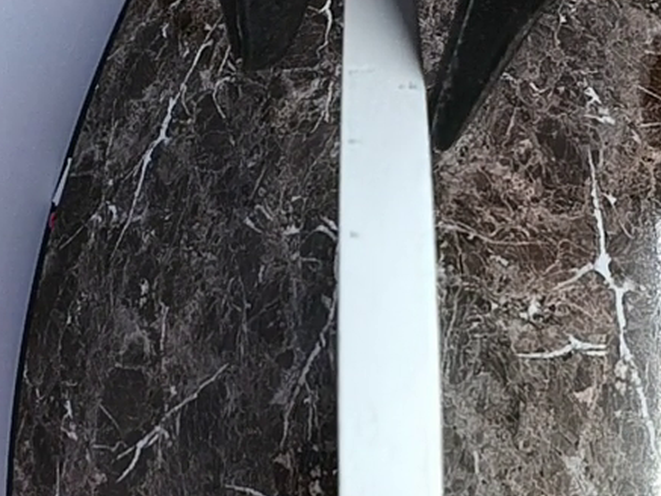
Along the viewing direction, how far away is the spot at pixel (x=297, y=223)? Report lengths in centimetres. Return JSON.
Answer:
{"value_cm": 46.4}
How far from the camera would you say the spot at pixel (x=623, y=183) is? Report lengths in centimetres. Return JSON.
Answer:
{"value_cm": 38.2}
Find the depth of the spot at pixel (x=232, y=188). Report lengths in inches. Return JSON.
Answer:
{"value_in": 19.7}
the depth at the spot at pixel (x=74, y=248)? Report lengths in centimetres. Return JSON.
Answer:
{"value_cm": 54.7}
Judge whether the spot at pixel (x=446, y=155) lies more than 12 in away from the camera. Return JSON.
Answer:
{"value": true}
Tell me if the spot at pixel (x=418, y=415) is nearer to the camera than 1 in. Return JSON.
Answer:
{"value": false}
